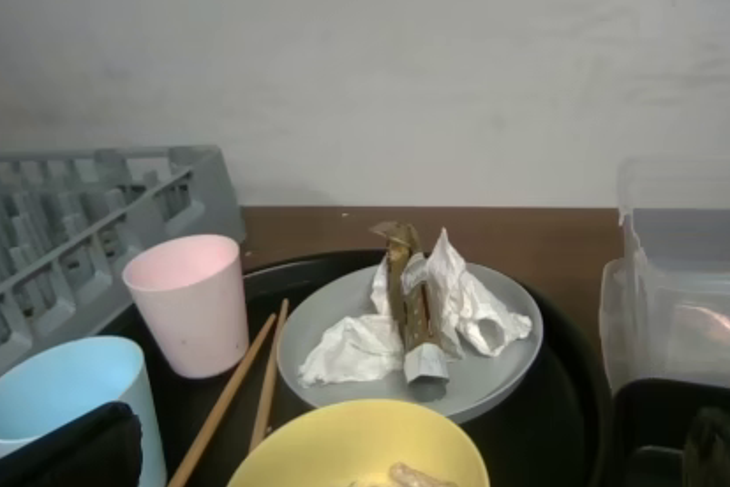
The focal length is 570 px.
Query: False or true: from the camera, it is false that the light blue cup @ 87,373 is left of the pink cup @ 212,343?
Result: False.
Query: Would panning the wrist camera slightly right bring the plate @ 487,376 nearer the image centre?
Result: Yes.
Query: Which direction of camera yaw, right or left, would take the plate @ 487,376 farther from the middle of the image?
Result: Left.
